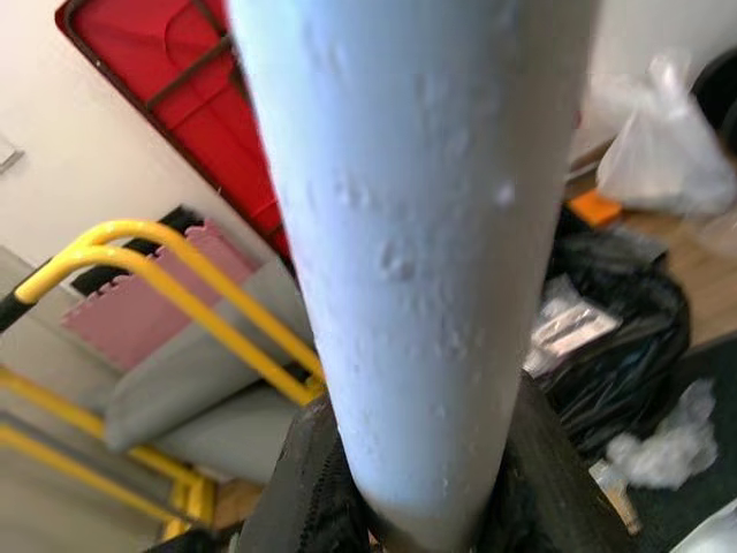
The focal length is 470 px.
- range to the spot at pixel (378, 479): 6.1 centimeters
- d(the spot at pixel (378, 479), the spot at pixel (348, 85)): 4.9 centimeters
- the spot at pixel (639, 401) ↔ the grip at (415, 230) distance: 85.2 centimeters
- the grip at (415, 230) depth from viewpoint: 4.3 centimeters
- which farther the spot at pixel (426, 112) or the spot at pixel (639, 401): the spot at pixel (639, 401)
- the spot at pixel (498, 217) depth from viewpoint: 4.3 centimeters
